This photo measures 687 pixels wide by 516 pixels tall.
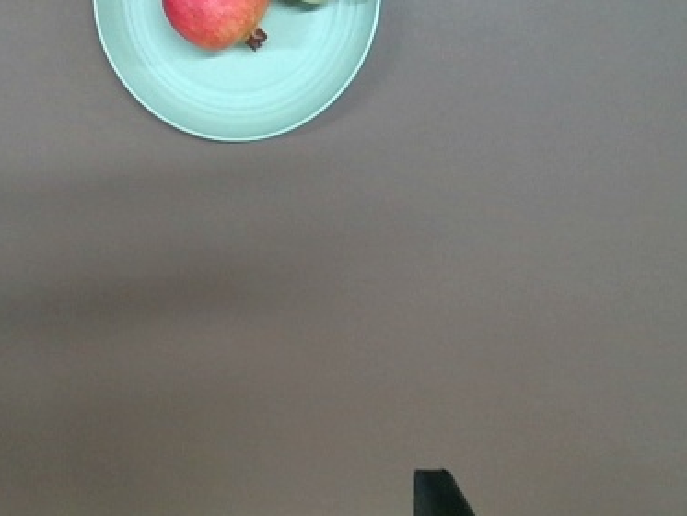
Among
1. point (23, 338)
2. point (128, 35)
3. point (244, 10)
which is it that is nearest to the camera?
point (244, 10)

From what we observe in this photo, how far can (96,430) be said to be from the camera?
0.674 metres

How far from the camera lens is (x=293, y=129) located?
59.5 cm

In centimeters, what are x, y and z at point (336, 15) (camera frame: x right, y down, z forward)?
(-0.6, -19.4, 56.4)

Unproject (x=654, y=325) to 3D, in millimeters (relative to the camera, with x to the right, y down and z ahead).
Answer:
(267, 57, 659)

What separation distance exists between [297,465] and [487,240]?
27.7cm

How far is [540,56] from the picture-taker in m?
0.586

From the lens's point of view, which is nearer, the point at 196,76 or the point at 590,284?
the point at 196,76

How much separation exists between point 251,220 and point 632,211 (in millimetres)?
320

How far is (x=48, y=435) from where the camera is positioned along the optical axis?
67.4 cm

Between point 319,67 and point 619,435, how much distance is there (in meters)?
0.431

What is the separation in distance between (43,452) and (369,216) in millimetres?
395

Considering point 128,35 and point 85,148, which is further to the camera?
point 85,148

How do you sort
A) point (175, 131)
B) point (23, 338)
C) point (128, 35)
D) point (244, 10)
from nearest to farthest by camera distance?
point (244, 10) < point (128, 35) < point (175, 131) < point (23, 338)

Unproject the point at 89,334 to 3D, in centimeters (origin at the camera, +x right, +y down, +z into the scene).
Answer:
(-23.7, 7.1, 64.3)

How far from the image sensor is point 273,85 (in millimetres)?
577

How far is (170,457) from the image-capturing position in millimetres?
685

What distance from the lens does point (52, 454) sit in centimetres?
68.0

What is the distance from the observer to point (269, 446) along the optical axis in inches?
26.94

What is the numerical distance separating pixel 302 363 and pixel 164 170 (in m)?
0.216

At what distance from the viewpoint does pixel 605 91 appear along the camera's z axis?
59.6 centimetres

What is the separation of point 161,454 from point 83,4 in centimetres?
42.1

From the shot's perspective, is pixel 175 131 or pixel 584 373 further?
pixel 584 373
